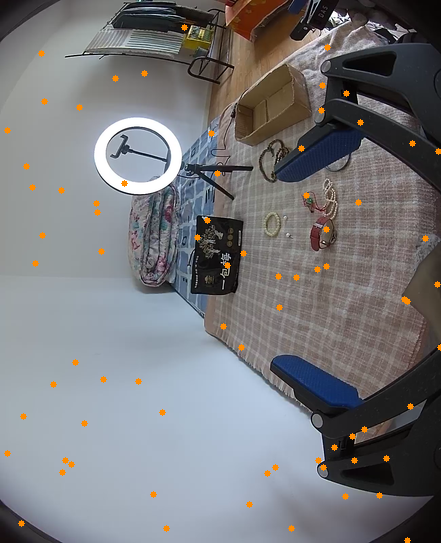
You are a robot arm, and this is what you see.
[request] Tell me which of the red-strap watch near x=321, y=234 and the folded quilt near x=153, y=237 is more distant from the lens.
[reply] the folded quilt
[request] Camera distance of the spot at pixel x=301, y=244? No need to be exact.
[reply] ~42 cm
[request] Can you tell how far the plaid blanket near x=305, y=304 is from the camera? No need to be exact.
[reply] ~40 cm
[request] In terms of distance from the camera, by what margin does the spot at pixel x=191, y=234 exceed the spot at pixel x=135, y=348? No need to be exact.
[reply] ~50 cm
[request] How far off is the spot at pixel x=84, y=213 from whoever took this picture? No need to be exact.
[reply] ~149 cm
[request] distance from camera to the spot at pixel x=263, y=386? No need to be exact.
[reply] ~49 cm
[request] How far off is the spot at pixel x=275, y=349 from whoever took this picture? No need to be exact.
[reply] ~47 cm
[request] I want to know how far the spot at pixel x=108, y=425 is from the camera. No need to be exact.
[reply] ~29 cm
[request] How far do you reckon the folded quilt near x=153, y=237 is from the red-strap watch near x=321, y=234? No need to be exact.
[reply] ~118 cm
